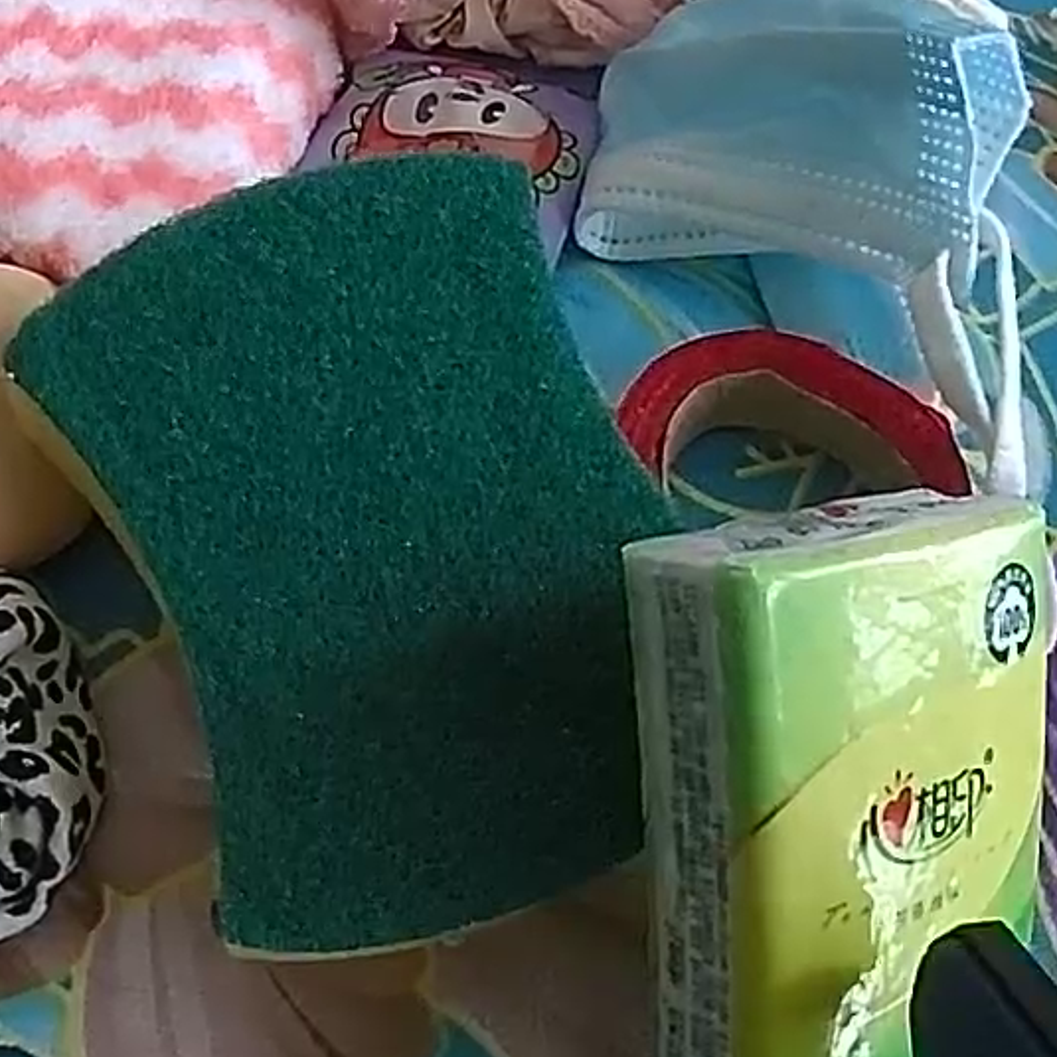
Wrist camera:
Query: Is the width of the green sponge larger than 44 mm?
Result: yes
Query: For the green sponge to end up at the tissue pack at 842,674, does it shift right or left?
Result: right
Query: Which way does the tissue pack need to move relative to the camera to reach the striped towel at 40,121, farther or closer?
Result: farther
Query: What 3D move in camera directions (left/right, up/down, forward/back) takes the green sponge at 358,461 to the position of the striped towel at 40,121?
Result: left 55 mm / up 63 mm / forward 43 mm
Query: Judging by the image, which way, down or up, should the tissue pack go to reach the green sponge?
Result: up
